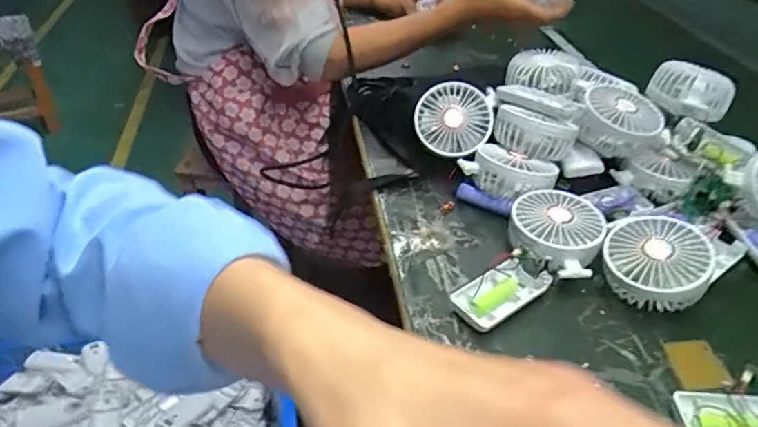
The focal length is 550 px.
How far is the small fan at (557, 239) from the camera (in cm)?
53.3
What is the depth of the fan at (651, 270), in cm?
49.0
